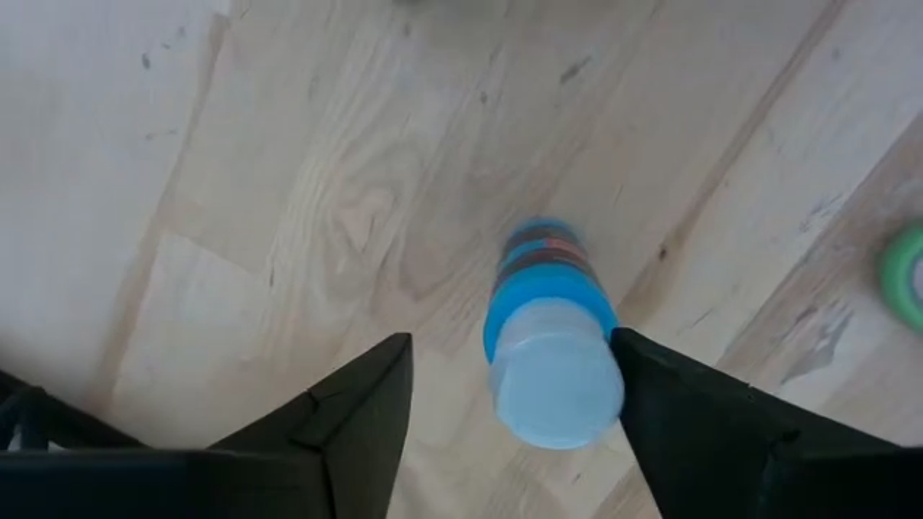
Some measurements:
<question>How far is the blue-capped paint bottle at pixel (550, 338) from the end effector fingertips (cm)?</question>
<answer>1.4 centimeters.</answer>
